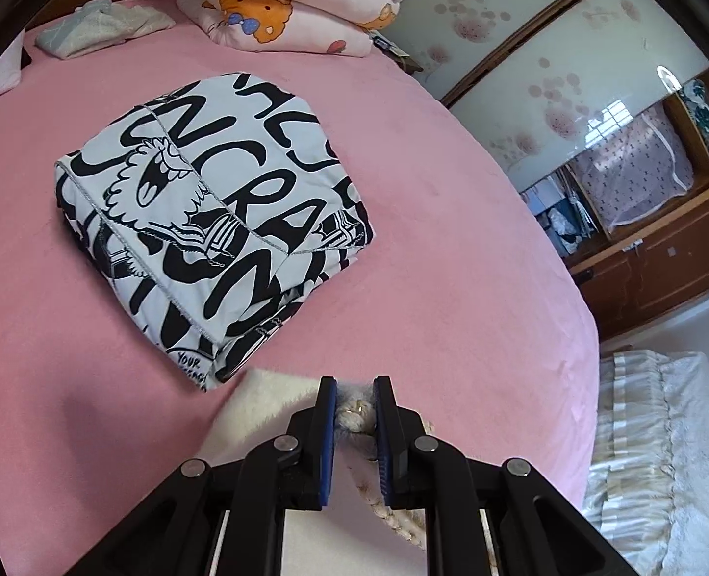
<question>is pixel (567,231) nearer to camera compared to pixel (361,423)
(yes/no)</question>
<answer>no</answer>
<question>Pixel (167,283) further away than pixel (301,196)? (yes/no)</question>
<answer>no</answer>
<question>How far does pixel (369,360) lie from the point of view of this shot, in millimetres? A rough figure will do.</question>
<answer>339</answer>
